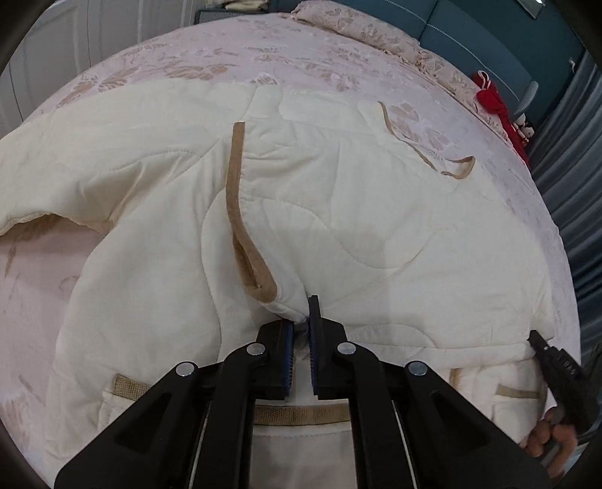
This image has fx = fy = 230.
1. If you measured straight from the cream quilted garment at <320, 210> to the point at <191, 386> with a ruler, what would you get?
Estimated: 119 mm.
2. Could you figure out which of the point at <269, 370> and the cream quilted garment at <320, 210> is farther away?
The cream quilted garment at <320, 210> lies farther out.
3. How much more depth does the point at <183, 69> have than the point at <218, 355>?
Depth difference is 149 mm.
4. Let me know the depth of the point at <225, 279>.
Maybe 112 mm.
